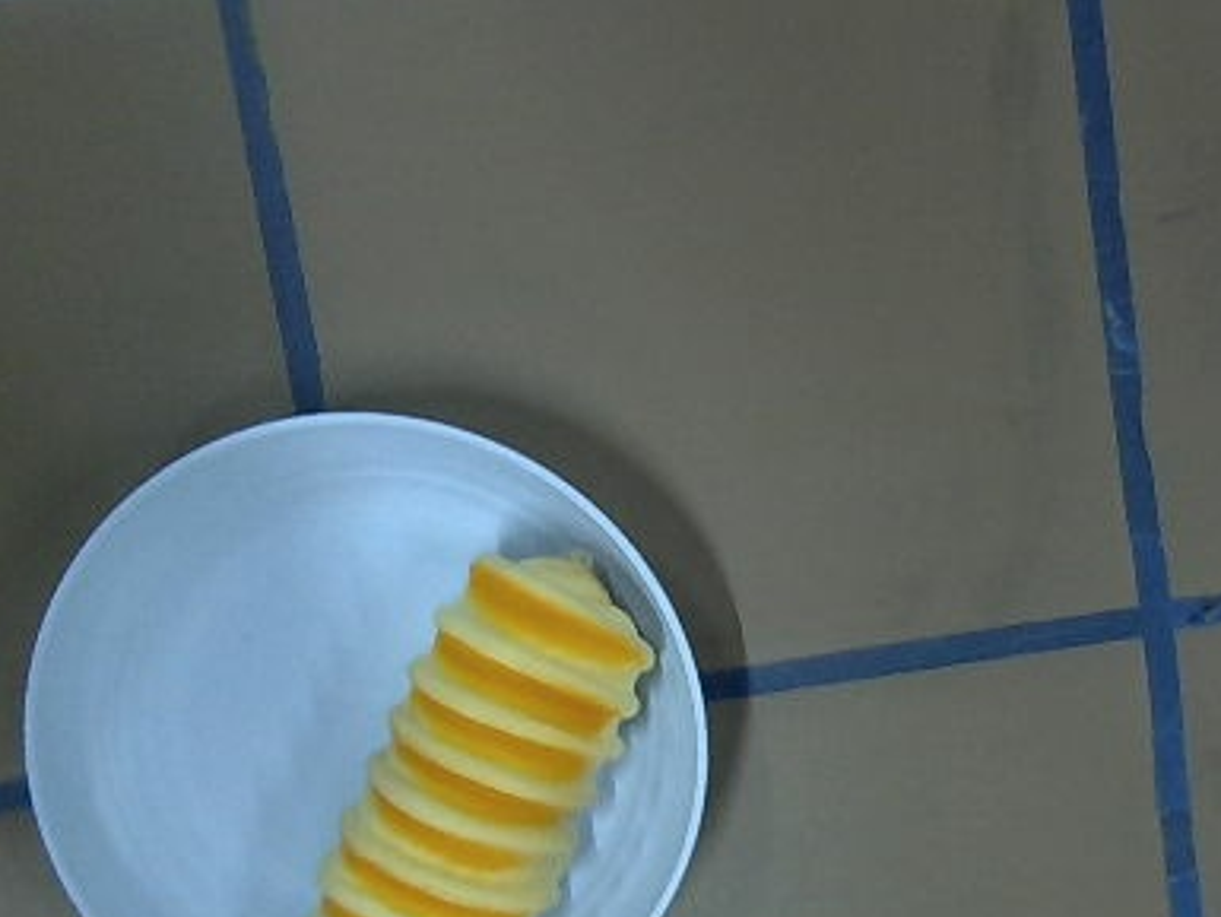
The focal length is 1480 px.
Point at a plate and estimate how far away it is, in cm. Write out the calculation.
Pixel: (233, 633)
Edges: (26, 742), (705, 742)
Apparent size = 705 - 26 = 679 px
Actual size: about 20.2 cm
Depth = focal length * actual size / apparent size = 1480 * 20.2 / 679 = 44.0 cm
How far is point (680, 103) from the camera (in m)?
0.44
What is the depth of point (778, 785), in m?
0.47
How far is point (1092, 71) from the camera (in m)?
0.44
